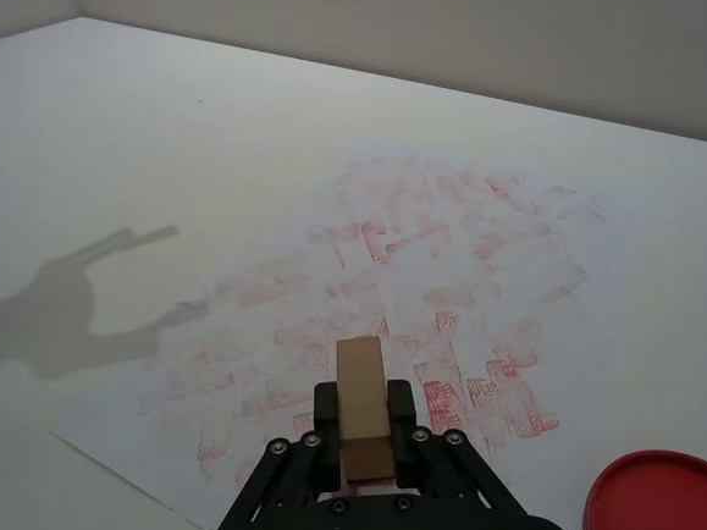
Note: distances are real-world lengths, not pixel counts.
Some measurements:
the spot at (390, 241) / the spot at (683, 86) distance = 255 millimeters.
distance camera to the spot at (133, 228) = 317 millimeters.
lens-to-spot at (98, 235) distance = 313 millimeters.
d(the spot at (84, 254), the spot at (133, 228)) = 34 millimeters.
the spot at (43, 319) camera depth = 256 millimeters.
